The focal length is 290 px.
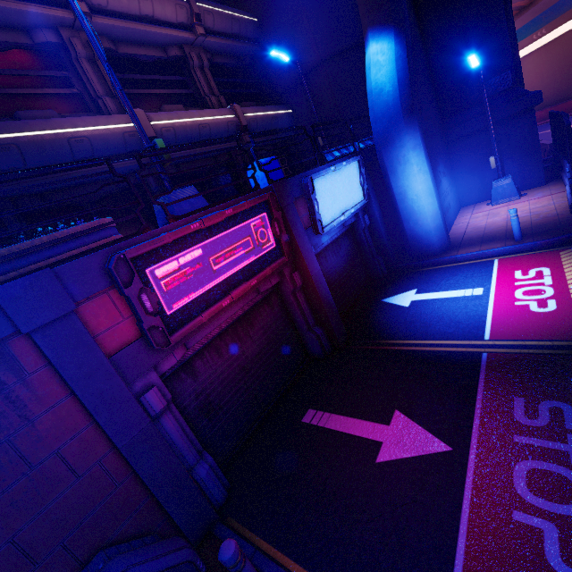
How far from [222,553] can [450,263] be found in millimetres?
10459

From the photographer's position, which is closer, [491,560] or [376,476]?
[491,560]

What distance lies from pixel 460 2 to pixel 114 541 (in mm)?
20263

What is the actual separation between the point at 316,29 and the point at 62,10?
10951 mm

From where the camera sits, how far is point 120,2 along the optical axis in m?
10.2

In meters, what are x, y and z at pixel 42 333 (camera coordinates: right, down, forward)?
(-2.95, 0.58, 3.46)

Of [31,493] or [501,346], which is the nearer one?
[31,493]

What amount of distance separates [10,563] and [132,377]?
222cm

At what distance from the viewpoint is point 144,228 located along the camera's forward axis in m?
4.74

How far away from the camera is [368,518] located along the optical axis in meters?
4.06

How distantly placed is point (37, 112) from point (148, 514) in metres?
11.1

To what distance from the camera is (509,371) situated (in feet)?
17.3

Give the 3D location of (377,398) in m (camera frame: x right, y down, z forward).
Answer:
(1.92, 2.35, 6.00)

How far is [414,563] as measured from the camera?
3436mm

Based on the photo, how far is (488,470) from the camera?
399 centimetres

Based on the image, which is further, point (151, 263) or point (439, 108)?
point (439, 108)

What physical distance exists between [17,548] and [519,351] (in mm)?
8190

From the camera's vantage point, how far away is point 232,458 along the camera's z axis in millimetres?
6113

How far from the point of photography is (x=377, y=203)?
11.3 meters

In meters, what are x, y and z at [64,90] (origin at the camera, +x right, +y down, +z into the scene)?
(-7.35, -6.49, 9.51)

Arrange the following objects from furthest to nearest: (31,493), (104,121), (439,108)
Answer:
(439,108) > (104,121) > (31,493)

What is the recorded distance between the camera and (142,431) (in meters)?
4.14

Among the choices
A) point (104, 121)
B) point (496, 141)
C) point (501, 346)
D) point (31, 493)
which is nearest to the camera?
point (31, 493)
